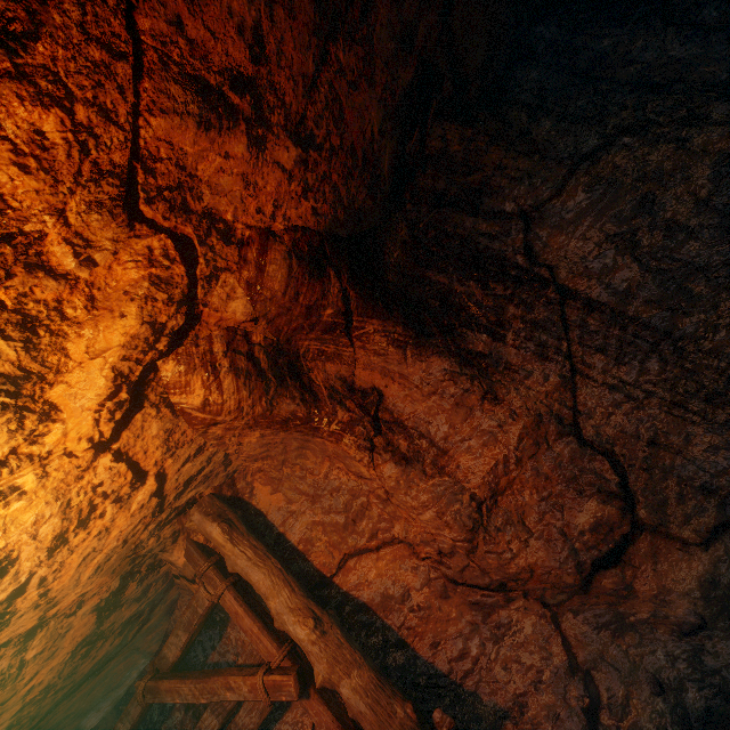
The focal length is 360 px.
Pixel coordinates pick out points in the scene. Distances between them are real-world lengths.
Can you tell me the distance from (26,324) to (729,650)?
531 centimetres

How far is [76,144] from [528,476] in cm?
363

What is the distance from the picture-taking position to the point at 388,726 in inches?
109

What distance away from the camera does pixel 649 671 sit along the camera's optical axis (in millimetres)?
3129

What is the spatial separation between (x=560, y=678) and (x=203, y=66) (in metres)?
5.07

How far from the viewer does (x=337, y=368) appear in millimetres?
3641

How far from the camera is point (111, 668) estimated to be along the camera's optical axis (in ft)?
13.8

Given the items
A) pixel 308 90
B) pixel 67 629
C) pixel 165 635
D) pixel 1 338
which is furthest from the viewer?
pixel 165 635

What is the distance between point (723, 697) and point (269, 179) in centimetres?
530

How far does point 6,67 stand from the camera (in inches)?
48.4

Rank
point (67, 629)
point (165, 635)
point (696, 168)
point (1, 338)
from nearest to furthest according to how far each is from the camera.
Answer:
point (1, 338) < point (696, 168) < point (67, 629) < point (165, 635)

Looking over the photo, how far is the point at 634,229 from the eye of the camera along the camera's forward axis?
10.5ft

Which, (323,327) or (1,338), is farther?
(323,327)

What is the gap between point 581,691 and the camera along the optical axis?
124 inches

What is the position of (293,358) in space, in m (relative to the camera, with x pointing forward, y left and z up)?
(3.42, 0.67, 0.06)

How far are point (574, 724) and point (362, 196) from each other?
15.8 feet

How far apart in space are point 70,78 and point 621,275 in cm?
385

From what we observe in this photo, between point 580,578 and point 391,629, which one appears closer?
point 580,578

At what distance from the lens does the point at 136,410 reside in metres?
2.60

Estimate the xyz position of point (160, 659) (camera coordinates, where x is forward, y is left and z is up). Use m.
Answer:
(3.75, 2.11, -3.03)

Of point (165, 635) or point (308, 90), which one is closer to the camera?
point (308, 90)

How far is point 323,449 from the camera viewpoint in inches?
148

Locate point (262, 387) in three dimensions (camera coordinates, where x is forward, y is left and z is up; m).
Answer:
(3.16, 0.88, -0.19)
